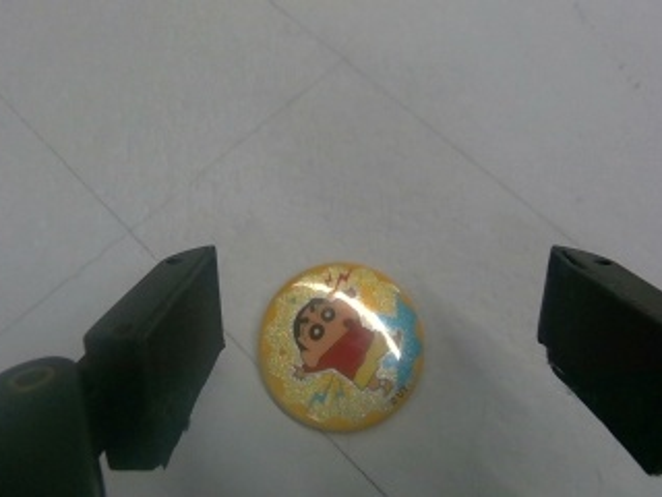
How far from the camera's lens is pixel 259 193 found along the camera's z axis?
0.141 meters

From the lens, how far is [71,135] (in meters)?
0.145

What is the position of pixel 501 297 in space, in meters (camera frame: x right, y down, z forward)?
(0.051, 0.015, 0.133)

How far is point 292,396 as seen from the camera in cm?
11.5

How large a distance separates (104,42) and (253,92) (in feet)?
0.184

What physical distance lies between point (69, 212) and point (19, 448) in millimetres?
102

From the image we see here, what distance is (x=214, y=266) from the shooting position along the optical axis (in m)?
0.095

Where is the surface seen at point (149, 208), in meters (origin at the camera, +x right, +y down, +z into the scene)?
(-0.055, -0.012, 0.138)

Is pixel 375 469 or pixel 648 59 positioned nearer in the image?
pixel 375 469

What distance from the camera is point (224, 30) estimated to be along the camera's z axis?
0.161 m

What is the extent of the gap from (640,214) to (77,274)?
0.578ft

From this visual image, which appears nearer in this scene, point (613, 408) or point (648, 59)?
point (613, 408)

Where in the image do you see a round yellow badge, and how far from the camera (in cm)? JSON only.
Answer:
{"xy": [342, 344], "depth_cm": 11.9}

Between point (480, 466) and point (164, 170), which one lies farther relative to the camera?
point (164, 170)

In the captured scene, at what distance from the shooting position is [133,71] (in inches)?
6.06

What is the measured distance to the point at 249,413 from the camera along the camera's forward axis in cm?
11.8

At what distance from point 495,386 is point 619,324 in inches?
2.25

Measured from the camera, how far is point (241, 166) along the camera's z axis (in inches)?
5.65
